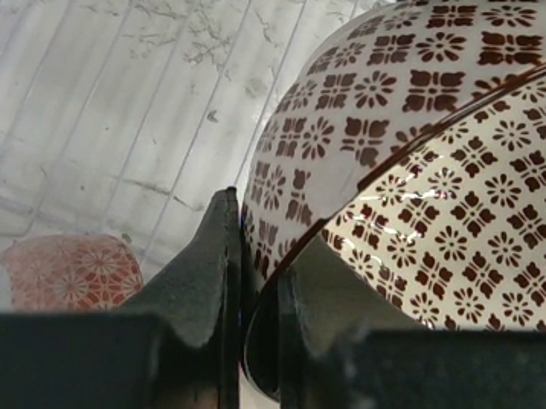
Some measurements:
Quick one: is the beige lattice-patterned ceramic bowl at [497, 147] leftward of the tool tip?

no

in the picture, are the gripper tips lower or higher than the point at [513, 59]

lower

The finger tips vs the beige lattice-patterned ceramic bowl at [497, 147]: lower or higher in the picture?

lower

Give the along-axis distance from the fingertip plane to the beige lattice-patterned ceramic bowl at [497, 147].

24 millimeters

